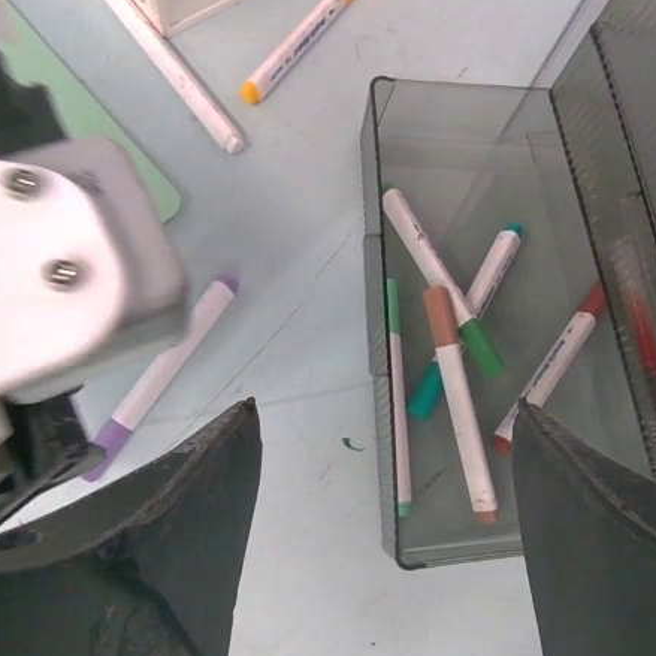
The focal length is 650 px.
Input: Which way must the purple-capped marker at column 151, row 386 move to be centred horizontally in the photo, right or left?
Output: Right.
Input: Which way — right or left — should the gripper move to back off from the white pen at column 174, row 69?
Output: Right.
